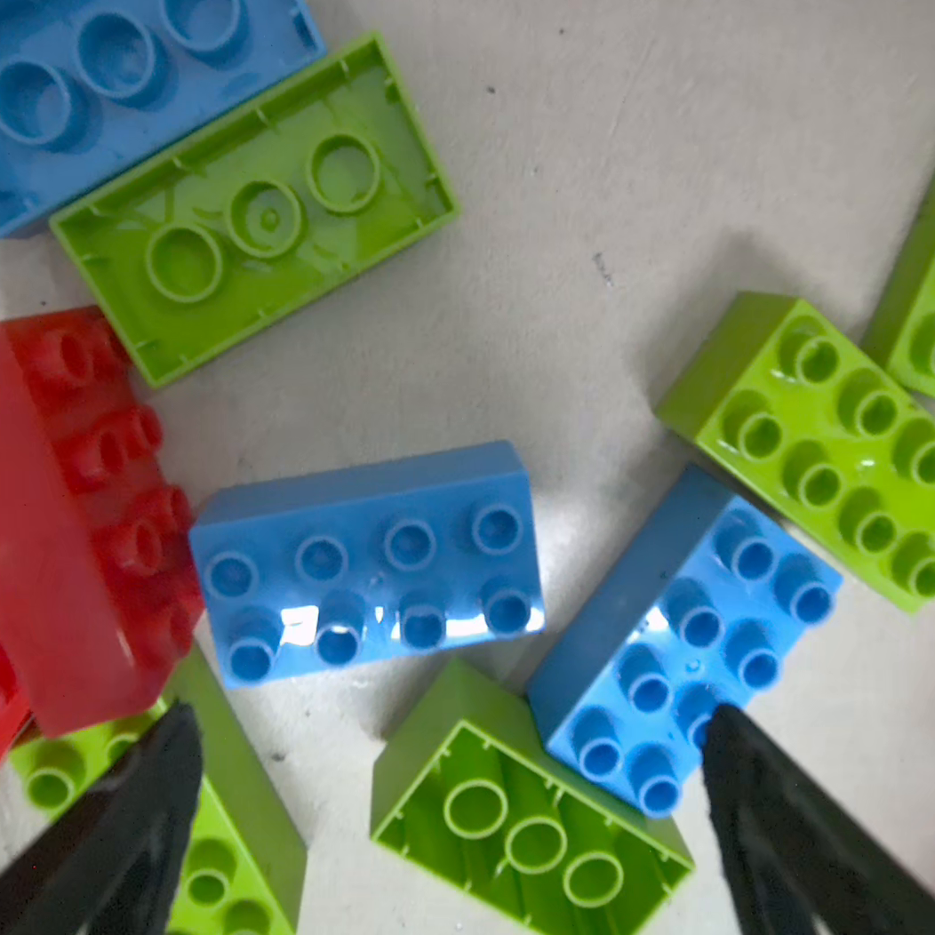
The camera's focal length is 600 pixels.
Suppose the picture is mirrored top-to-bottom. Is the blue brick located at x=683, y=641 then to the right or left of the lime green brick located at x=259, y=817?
right
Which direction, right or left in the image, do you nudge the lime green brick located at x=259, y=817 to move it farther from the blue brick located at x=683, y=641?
left
